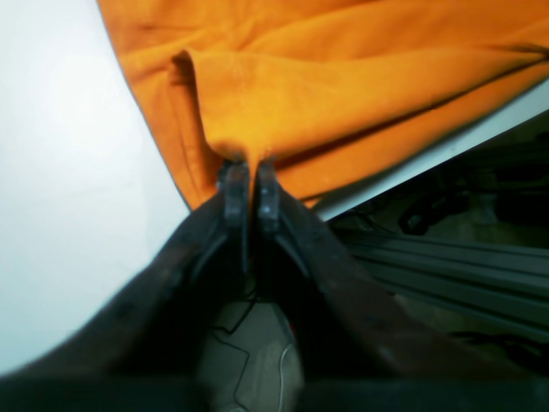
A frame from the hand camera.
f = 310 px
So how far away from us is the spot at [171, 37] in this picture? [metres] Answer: The camera is 0.157 metres from the spot at [171, 37].
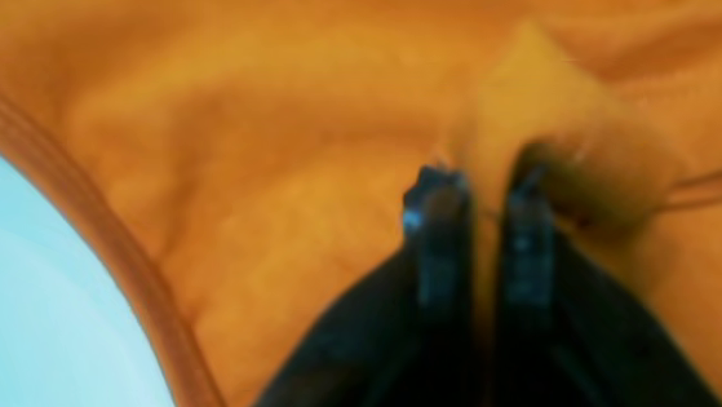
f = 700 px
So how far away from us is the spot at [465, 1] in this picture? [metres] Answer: The camera is 0.142 metres from the spot at [465, 1].
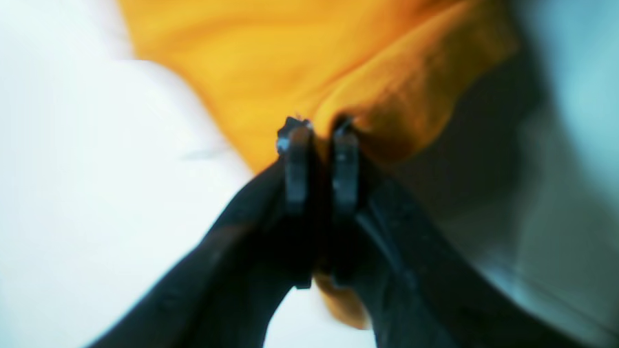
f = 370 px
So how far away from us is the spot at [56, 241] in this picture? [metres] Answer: The camera is 0.370 metres from the spot at [56, 241].
